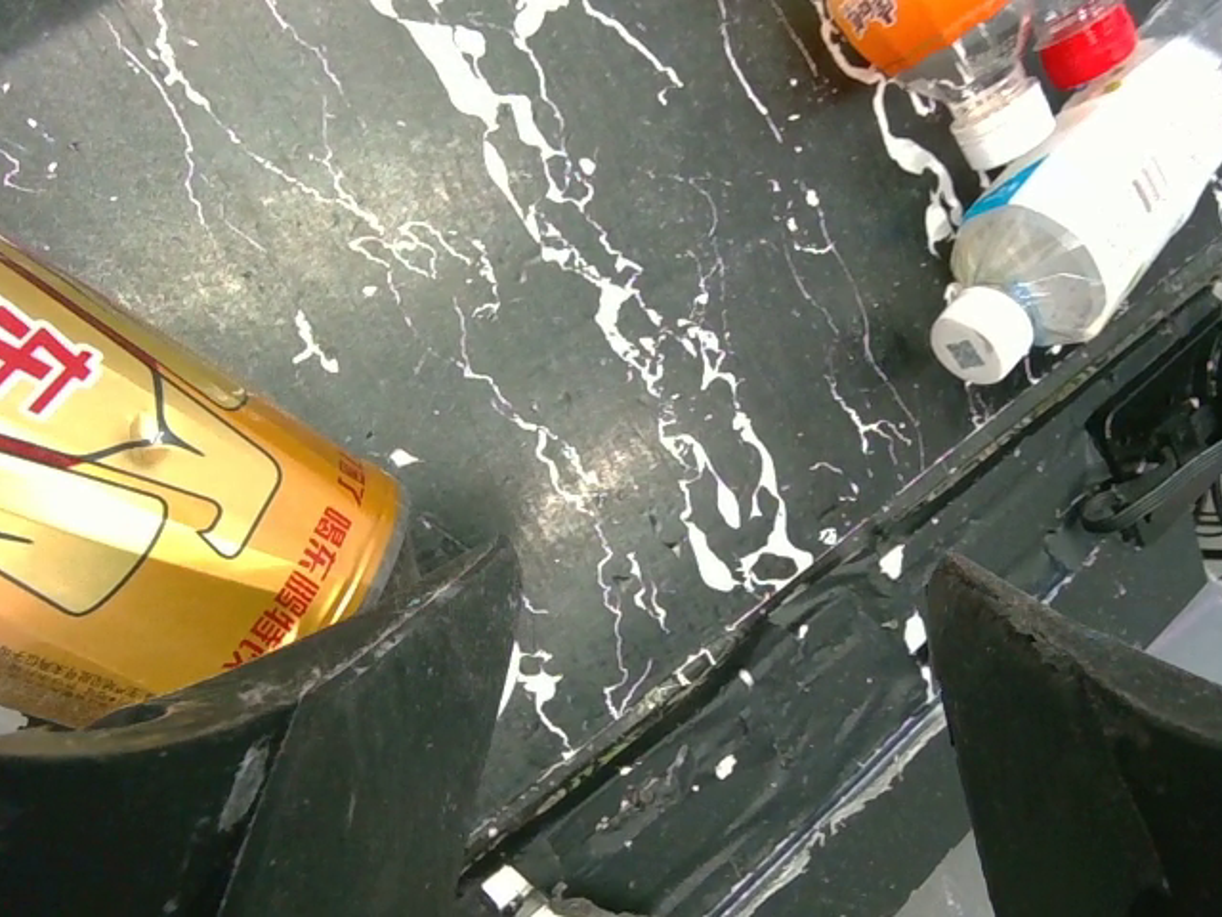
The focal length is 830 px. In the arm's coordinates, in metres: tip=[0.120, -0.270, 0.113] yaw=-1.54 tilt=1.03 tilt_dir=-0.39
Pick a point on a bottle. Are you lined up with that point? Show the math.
Bottle: pixel (1079, 214)
Where the gripper would land if lowered straight down: (531, 541)
Gap right in the picture ≈ 0.160 m
Gap up in the picture ≈ 0.103 m
Picture right, in the arm's axes = (cos(yaw), sin(yaw)) = (cos(-1.54), sin(-1.54)) = (0.031, -1.000)
Picture up, in the arm's axes = (-sin(yaw), cos(yaw)) = (1.000, 0.031)
Move = gap right · picture right + gap up · picture up = 0.160 · (0.031, -1.000) + 0.103 · (1.000, 0.031) = (0.108, -0.157) m
New position = tip + move = (0.120, -0.270) + (0.108, -0.157) = (0.228, -0.427) m
Distance to move = √(0.108² + (-0.157)²) = 0.191 m
Lined up (within 0.02 m)? 0.191 ≥ 0.02, so no
